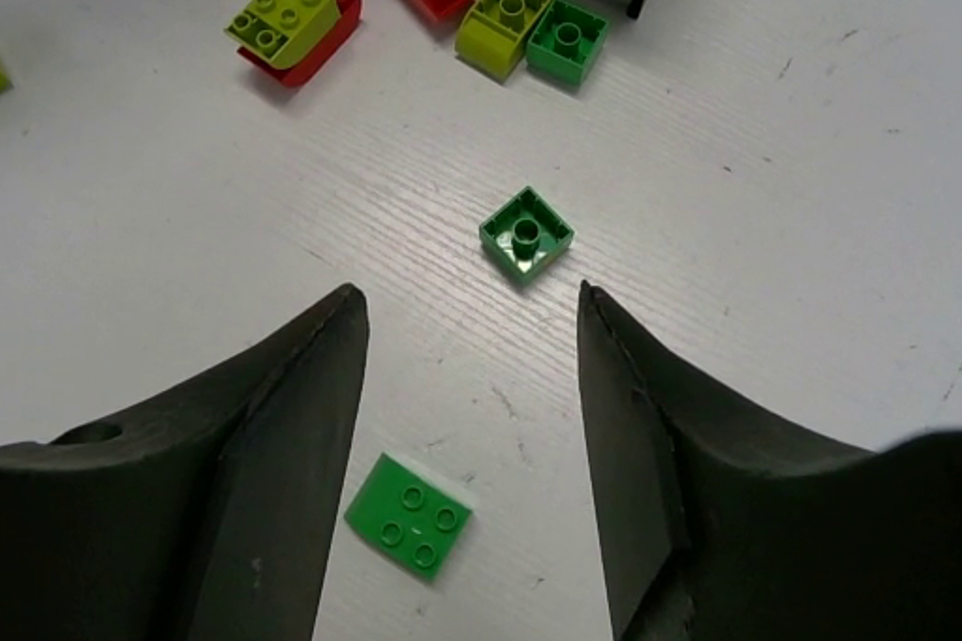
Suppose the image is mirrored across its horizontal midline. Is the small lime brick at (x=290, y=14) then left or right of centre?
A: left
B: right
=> A
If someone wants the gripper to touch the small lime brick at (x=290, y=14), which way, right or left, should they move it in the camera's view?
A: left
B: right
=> A
